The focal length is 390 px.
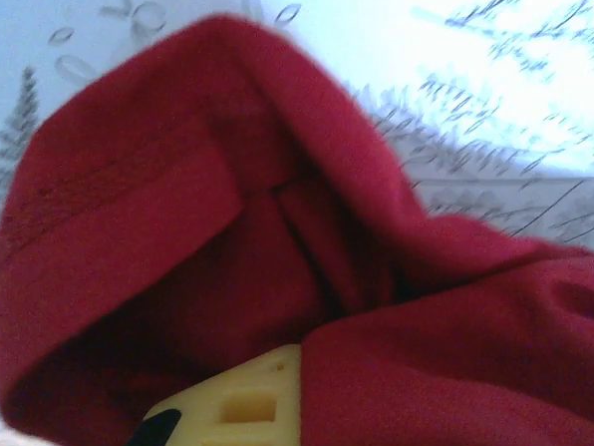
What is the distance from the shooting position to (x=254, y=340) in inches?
3.88

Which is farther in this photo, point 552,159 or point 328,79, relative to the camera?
point 552,159

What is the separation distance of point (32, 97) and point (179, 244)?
0.162 ft

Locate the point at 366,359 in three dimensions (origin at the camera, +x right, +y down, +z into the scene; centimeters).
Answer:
(1.4, 2.7, 7.7)

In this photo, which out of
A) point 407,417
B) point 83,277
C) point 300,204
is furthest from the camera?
point 300,204

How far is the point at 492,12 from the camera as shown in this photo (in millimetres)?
113

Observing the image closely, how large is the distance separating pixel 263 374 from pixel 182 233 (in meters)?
0.035

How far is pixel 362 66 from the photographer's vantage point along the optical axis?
4.19 inches

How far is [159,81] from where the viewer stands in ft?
0.295

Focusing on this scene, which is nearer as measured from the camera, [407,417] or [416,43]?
[407,417]

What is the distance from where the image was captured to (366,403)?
0.064 m

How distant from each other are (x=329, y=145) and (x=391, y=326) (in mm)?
43

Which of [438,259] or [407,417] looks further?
[438,259]

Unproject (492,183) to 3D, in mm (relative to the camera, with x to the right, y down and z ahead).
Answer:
(62, -13, 122)

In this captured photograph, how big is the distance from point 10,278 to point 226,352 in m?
0.050

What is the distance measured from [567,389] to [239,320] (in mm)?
70

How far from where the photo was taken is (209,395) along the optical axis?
6.9cm

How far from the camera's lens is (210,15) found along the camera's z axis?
0.095 m

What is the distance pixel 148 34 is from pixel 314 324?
0.084 meters

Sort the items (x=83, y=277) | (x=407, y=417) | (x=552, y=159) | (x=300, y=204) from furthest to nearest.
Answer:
(x=552, y=159), (x=300, y=204), (x=83, y=277), (x=407, y=417)

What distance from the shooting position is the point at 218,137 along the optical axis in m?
0.094

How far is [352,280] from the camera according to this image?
101 mm

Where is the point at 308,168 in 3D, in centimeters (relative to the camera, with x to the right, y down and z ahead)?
(0.3, -1.4, 10.0)
